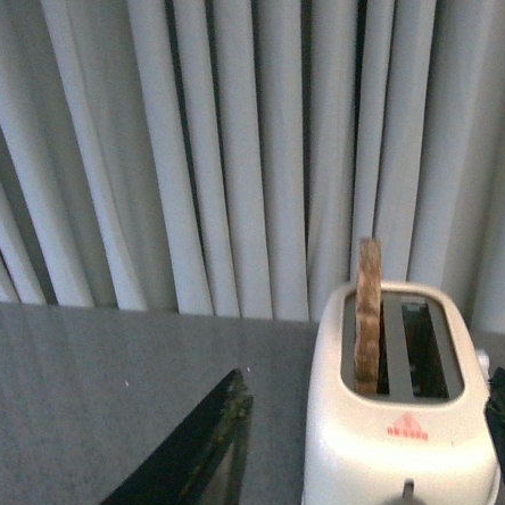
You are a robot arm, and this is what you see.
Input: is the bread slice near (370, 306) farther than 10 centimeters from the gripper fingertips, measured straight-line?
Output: Yep.
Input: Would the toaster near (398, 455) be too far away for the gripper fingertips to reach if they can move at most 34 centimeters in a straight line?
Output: Nope.
